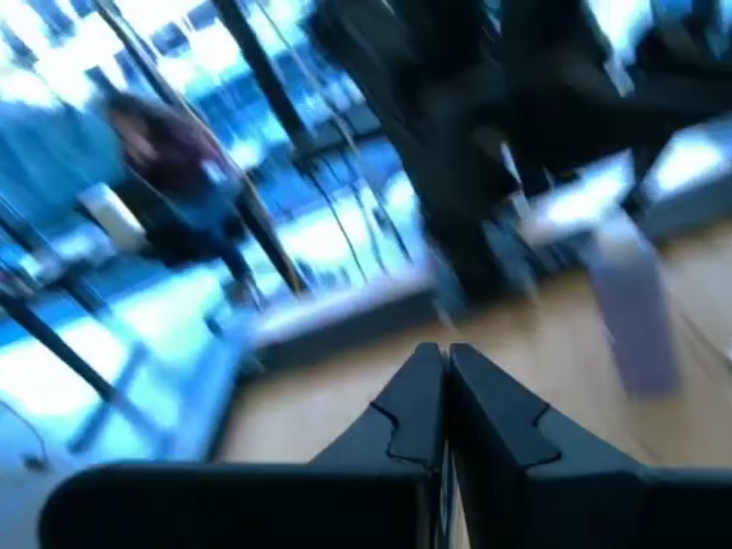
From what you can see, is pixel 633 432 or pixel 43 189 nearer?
pixel 633 432

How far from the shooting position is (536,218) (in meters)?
0.673

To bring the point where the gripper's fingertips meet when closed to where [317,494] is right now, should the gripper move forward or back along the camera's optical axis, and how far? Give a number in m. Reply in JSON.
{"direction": "back", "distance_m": 0.074}

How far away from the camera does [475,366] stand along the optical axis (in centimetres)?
9.0

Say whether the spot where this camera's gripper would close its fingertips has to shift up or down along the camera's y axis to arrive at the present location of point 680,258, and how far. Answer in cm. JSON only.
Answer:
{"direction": "up", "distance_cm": 3.7}

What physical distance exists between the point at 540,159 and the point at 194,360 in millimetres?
2806

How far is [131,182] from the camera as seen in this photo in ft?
6.975

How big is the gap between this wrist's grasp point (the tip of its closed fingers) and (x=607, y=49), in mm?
238

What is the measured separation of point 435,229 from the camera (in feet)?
1.797

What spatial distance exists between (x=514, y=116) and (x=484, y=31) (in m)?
0.094

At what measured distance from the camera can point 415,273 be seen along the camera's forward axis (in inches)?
28.12

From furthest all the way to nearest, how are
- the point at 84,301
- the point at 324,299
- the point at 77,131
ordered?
the point at 84,301 → the point at 77,131 → the point at 324,299

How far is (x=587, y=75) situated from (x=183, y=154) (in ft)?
8.189

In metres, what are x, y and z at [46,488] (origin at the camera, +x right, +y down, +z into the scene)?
(-1.537, 1.034, 2.440)

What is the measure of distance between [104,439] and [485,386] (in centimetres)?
293.8

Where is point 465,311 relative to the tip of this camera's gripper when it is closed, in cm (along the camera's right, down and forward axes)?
(10.9, 2.7, 50.3)

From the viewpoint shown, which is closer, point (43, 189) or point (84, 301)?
point (43, 189)

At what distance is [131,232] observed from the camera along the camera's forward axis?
2.008 meters

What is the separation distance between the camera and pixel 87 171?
11.081 ft

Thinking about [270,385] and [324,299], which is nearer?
[270,385]

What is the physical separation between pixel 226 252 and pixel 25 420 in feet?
6.172

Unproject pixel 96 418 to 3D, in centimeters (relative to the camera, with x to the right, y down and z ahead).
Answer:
(-147.5, 79.3, 277.5)

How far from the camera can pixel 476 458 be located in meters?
0.076

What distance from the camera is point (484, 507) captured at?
0.239 ft

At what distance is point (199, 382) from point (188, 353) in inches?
15.34

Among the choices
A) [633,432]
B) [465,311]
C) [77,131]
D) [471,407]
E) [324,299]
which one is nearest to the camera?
[471,407]

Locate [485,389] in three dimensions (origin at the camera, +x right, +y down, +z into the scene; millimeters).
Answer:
(20, 19, 79)
